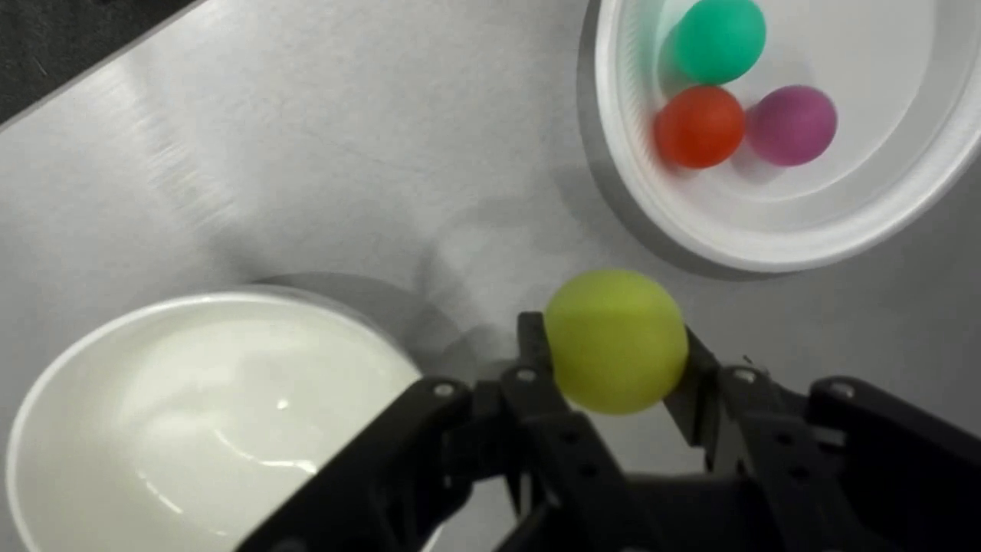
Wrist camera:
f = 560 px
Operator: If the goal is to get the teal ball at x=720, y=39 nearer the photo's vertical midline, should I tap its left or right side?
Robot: Right
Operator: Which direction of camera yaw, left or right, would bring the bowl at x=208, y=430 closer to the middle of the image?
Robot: Left
